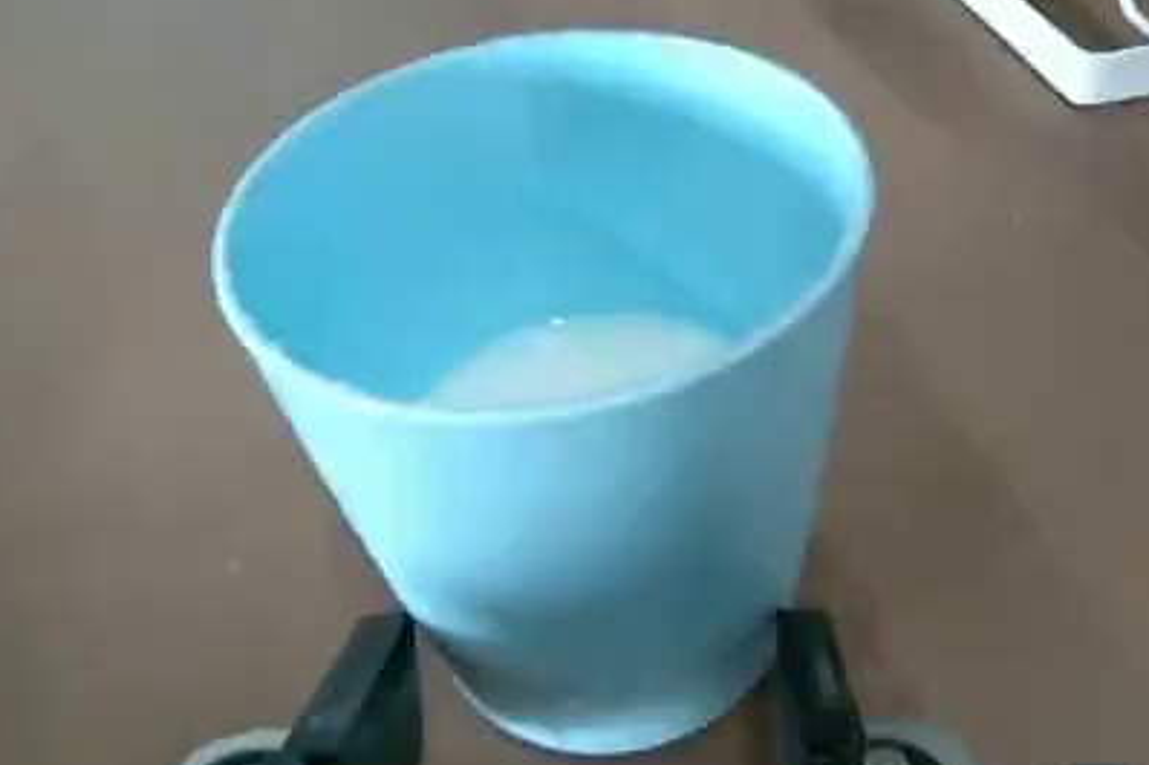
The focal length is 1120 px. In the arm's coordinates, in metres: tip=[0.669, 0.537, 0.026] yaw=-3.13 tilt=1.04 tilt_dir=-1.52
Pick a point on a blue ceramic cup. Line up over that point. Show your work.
Blue ceramic cup: at (552, 376)
Where the gripper would land: (617, 720)
Gap right in the picture ≈ -0.007 m
Gap up in the picture ≈ 0.032 m
Picture right, in the arm's axes = (cos(yaw), sin(yaw)) = (cos(-3.13), sin(-3.13)) = (-1.000, -0.012)
Picture up, in the arm's axes = (-sin(yaw), cos(yaw)) = (0.012, -1.000)
Move = gap right × picture right + gap up × picture up = -0.007 × (-1.000, -0.012) + 0.032 × (0.012, -1.000) = (0.007, -0.032) m
New position = tip + move = (0.669, 0.537) + (0.007, -0.032) = (0.676, 0.505) m
Length of the move = √(0.007² + (-0.032)²) = 0.033 m
Lined up before the move (within 0.02 m)? 0.033 ≥ 0.02, so no
